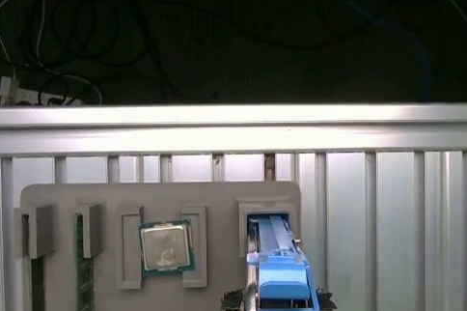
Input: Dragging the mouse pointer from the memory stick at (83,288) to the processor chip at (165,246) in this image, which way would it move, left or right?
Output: Right
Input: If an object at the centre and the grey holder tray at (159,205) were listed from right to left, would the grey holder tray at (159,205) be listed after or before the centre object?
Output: After
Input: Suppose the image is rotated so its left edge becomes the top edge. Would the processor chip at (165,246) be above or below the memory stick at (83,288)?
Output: Below
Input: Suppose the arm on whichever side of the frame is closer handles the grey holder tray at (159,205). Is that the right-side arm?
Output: No
